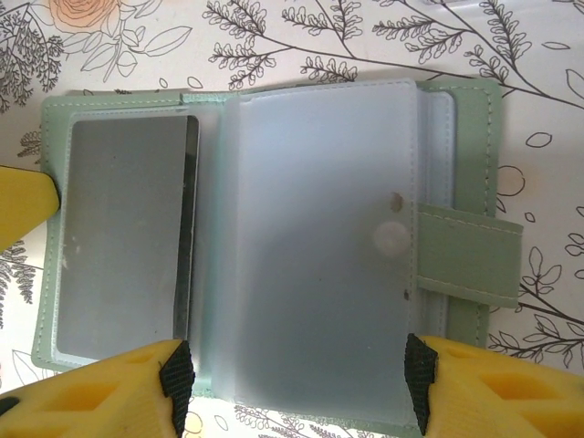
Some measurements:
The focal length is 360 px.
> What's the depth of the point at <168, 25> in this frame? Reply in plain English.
Approximately 13.1 centimeters.
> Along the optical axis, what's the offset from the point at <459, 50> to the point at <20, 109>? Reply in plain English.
By about 4.5 centimeters.
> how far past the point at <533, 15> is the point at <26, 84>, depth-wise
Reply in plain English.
About 5.0 centimeters further away.
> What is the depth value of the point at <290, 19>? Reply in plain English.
Its depth is about 11.8 centimeters.
